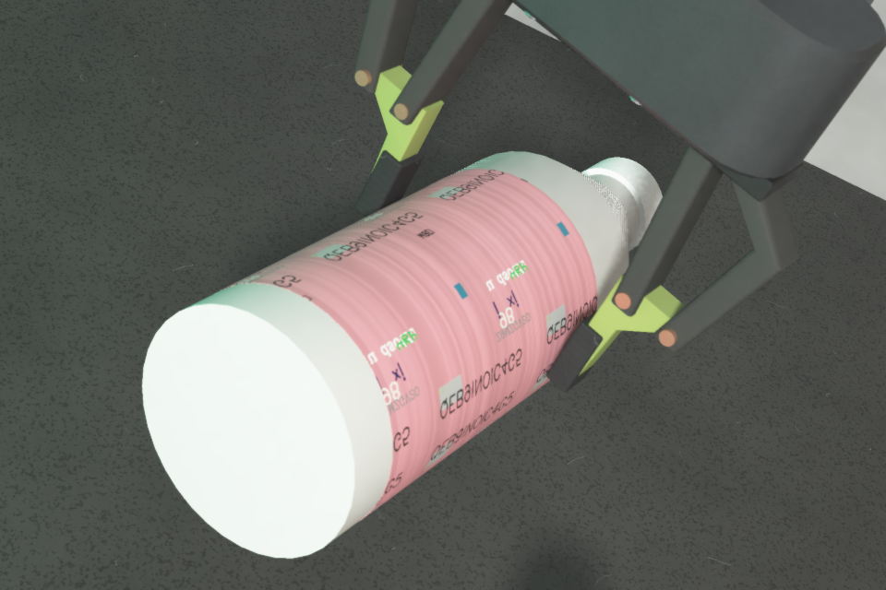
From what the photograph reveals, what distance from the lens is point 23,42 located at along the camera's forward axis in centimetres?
68.2

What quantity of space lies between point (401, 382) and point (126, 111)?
0.331m

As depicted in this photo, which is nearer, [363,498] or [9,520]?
[363,498]

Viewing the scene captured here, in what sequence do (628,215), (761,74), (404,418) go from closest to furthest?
(761,74)
(404,418)
(628,215)

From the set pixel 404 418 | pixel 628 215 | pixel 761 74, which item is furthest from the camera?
pixel 628 215

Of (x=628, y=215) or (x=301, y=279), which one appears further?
(x=628, y=215)

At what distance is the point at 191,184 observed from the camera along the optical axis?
65.5cm

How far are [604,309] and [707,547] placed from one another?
0.698 ft

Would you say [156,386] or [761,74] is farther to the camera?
[156,386]

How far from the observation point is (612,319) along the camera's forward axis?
0.426 m

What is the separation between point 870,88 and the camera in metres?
2.270

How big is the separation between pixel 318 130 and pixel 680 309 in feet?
1.055

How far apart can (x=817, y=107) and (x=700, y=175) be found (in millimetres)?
38

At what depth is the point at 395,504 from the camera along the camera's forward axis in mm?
570

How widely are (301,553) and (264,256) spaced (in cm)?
26.5

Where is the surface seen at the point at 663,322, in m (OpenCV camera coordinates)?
(0.057, 0.007, 0.417)

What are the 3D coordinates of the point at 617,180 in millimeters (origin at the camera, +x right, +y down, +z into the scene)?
(56, -37, 513)

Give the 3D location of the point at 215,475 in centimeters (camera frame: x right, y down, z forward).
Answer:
(-5.6, 4.5, 39.7)

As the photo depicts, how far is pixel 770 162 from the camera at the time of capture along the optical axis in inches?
14.70

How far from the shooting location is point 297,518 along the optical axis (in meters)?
0.385

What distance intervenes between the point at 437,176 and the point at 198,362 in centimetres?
34.1

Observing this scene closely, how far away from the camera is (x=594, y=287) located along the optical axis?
0.452 meters

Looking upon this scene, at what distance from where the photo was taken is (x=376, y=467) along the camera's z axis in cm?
37.6
